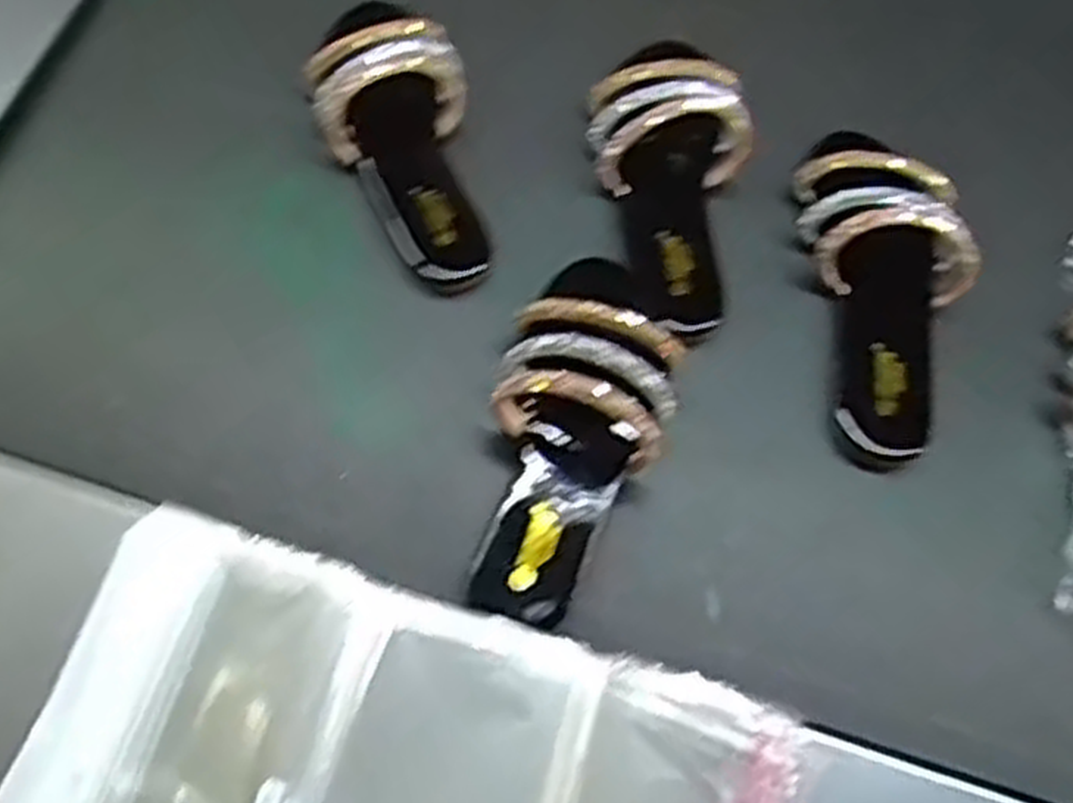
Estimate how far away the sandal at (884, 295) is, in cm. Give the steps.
Opposite edges: (837, 132), (902, 466)
Real size ≈ 22.0 cm
Size in pixels = sqrt((902 - 837)^2 + (466 - 132)^2) = 340 px
Focal length ≈ 1090 px
Distance from the camera = focal length * real size / size in pixels = 1090 * 22.0 / 340 = 70.5 cm
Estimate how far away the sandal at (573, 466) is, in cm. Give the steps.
Opposite edges: (624, 264), (510, 618)
Real size ≈ 22.0 cm
Size in pixels = sqrt((624 - 510)^2 + (618 - 264)^2) = 372 px
Distance from the camera = focal length * real size / size in pixels = 1090 * 22.0 / 372 = 64.5 cm
